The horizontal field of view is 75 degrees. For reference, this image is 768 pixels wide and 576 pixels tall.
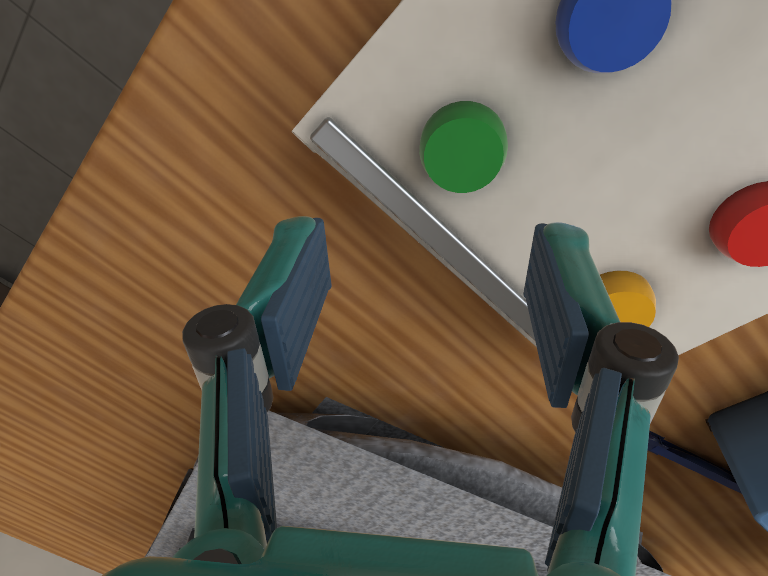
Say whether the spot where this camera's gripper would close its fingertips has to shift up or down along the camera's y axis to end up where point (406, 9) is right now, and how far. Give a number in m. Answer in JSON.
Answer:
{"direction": "up", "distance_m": 0.133}

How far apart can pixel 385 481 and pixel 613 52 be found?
367 mm

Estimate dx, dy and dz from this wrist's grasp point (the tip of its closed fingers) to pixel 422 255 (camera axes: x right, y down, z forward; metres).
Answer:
(0.020, -0.024, 0.262)

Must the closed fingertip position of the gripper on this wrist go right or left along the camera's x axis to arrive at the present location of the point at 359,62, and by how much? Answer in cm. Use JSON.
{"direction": "left", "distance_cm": 2.4}

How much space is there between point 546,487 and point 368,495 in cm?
17.9

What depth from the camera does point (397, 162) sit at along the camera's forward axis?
29.0 cm

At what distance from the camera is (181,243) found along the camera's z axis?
1.370 ft

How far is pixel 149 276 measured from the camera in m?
0.44

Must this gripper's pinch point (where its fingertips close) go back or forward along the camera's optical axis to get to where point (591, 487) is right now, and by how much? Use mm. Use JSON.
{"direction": "back", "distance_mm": 62}

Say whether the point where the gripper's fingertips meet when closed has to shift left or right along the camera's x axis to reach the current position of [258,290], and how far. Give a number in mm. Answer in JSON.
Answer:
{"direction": "left", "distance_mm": 40}

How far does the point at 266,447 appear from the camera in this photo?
0.10m

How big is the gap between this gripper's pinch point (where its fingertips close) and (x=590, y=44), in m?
0.16

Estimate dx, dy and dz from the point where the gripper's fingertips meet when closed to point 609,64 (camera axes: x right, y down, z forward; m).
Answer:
(0.093, -0.101, 0.093)

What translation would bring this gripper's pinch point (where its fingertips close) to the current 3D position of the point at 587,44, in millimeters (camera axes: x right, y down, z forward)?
(81, -108, 89)

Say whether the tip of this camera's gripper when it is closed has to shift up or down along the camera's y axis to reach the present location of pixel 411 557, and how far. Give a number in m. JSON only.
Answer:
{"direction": "down", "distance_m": 0.034}

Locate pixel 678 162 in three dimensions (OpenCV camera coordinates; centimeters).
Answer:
(16.1, -6.9, 27.1)

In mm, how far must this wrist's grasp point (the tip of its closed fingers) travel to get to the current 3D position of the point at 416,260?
266

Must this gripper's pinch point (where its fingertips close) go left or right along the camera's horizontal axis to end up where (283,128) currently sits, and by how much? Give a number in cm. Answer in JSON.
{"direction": "left", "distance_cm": 8.1}

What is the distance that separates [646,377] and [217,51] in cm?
32.3

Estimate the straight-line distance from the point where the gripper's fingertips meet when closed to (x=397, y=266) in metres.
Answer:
0.27
